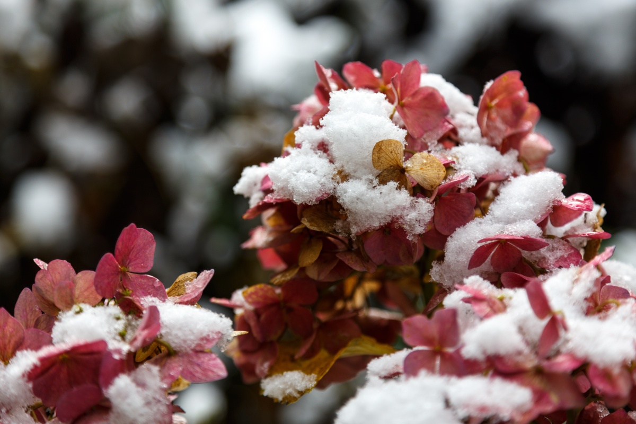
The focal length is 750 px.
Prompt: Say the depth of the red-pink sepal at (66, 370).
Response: About 0.251 m.

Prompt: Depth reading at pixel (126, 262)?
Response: About 0.282 m.

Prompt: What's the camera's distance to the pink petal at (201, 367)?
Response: About 0.258 m.

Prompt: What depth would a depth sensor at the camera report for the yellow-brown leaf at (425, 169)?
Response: About 0.288 m.

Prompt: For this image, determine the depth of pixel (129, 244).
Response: About 0.284 m.

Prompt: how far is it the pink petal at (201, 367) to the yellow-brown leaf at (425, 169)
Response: About 0.111 m.

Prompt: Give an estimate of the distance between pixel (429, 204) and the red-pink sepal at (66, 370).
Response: About 0.145 m.

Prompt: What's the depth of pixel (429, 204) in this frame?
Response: About 0.291 m.

